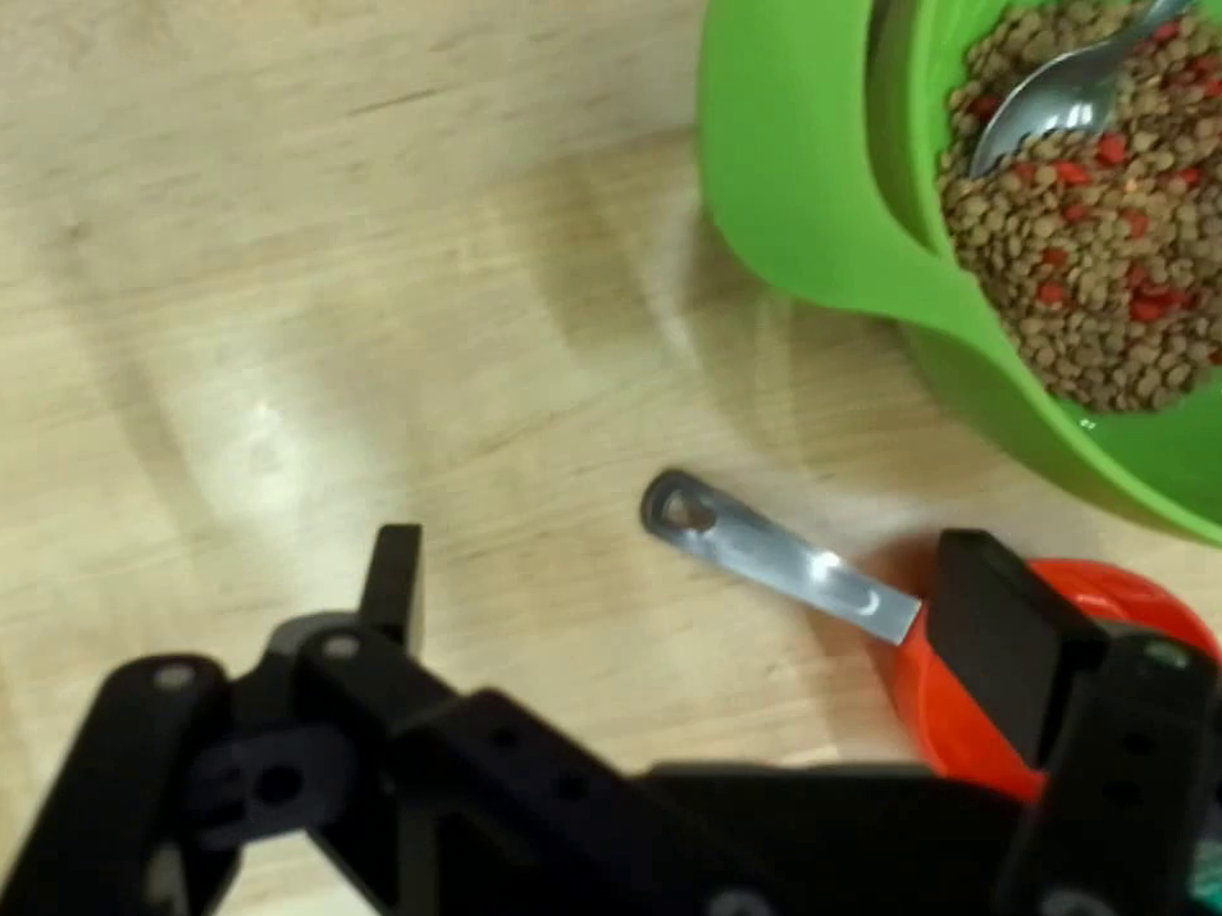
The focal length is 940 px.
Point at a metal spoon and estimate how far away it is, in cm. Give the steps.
Pixel: (1059, 103)
Opposite edges: (1062, 54), (1105, 129)
Apparent size = √((1105 − 1062)² + (129 − 54)²) = 86 px
Real size ≈ 2.3 cm
Depth = focal length × real size / apparent size = 940 × 2.3 / 86 = 25.1 cm
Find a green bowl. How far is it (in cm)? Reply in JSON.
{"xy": [797, 168], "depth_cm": 18.3}
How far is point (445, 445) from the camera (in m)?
0.27
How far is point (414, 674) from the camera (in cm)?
11.0
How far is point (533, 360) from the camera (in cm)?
26.4
